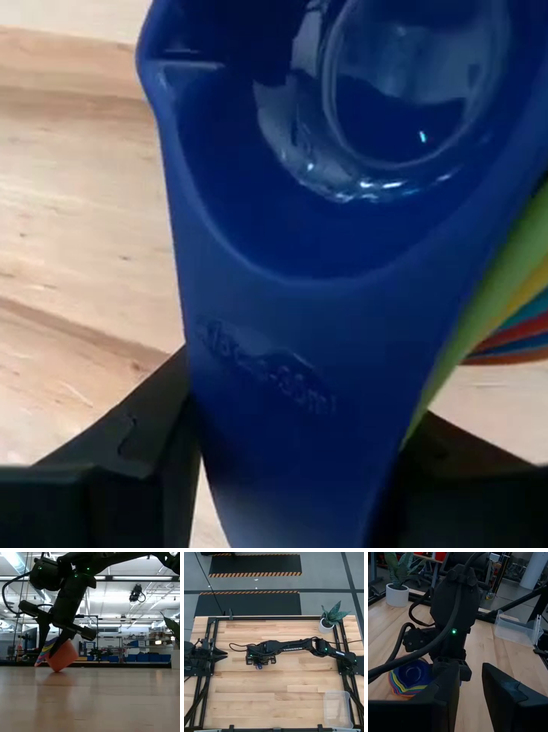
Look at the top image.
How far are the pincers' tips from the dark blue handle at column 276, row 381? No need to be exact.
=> It measures 0.04 m.
